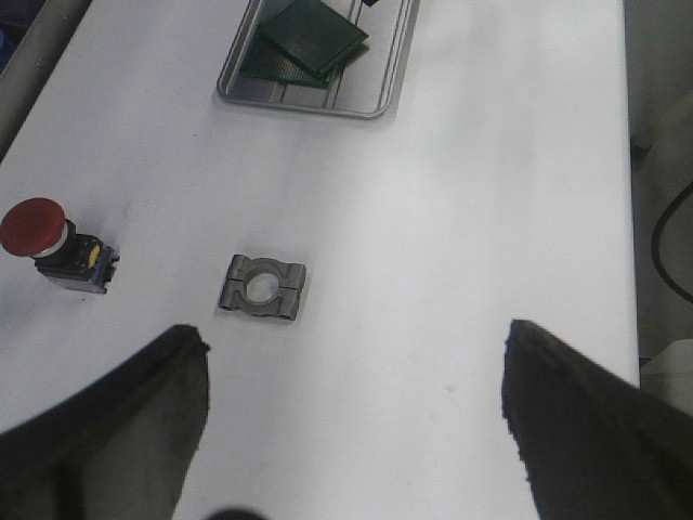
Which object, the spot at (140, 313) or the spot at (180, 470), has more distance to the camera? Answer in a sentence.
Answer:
Comparing the spot at (140, 313) with the spot at (180, 470), the object at greater depth is the spot at (140, 313).
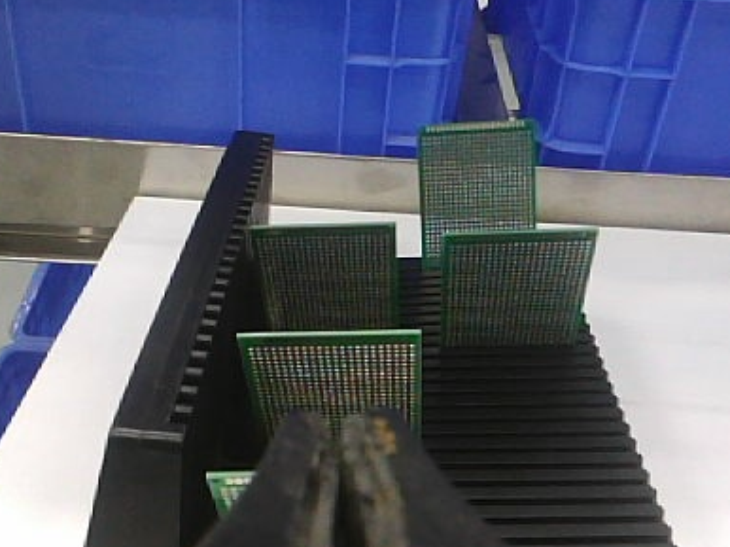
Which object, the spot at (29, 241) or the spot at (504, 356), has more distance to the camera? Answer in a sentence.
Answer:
Comparing the spot at (29, 241) with the spot at (504, 356), the object at greater depth is the spot at (29, 241).
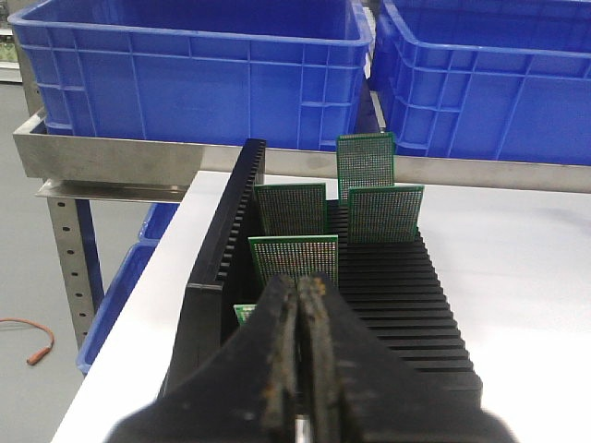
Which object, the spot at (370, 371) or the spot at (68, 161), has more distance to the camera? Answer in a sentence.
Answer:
Comparing the spot at (370, 371) with the spot at (68, 161), the object at greater depth is the spot at (68, 161).
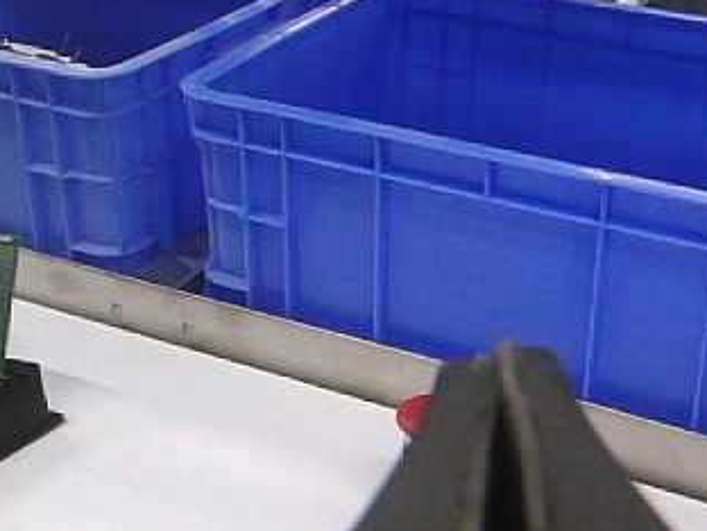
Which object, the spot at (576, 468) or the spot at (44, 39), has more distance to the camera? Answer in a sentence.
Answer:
Comparing the spot at (576, 468) with the spot at (44, 39), the object at greater depth is the spot at (44, 39).
